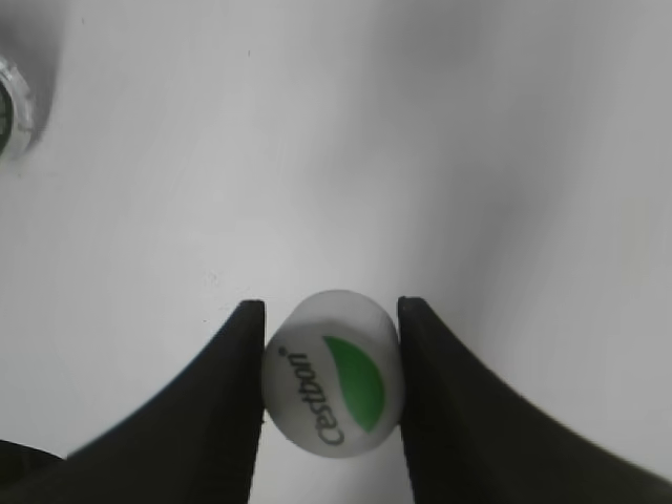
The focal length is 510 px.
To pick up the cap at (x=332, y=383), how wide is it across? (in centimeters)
2.9 cm.
